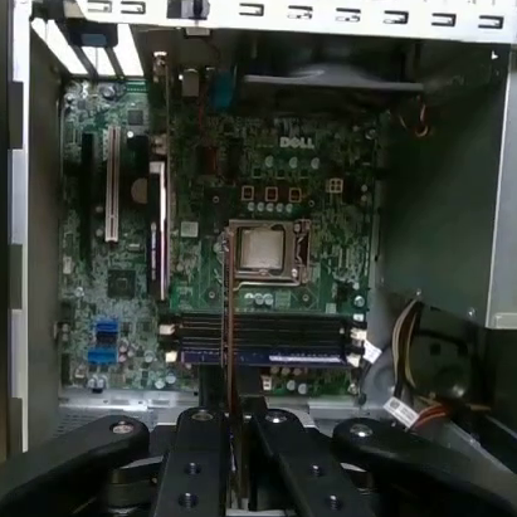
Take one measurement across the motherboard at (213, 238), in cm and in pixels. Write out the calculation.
Actual size ≈ 24.5 cm
Edges: (60, 235), (370, 242)
Size in pixels = sqrt((370 - 60)^2 + (242 - 235)^2) = 310 px
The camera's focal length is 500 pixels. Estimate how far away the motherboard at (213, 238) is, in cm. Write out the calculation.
Depth = focal length * actual size / size in pixels = 500 * 24.5 / 310 = 39.5 cm
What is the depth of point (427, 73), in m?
0.299
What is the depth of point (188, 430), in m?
0.110
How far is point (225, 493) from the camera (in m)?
0.090
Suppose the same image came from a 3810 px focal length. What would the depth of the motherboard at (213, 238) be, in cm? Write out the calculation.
Depth = focal length * actual size / size in pixels = 3810 * 24.5 / 310 = 301.1 cm
